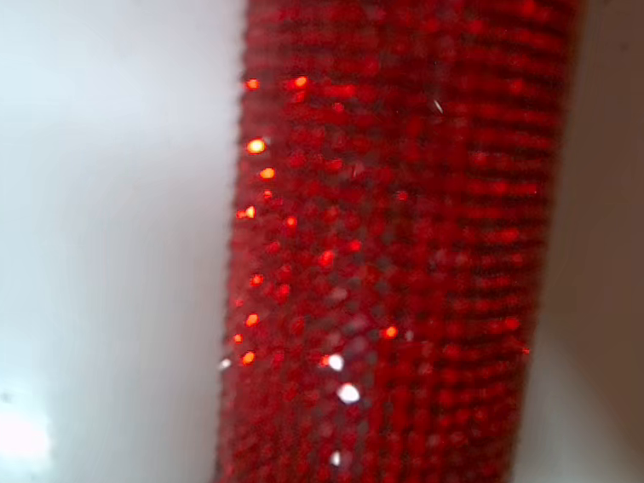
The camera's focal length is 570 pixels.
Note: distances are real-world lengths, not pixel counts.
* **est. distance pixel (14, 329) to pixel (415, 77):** 0.075 meters.
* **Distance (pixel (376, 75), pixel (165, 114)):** 0.042 meters.
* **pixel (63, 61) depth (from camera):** 0.086 meters.
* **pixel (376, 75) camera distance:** 0.061 meters.
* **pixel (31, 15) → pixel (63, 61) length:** 0.007 meters.
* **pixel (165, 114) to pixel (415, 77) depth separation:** 0.030 meters.
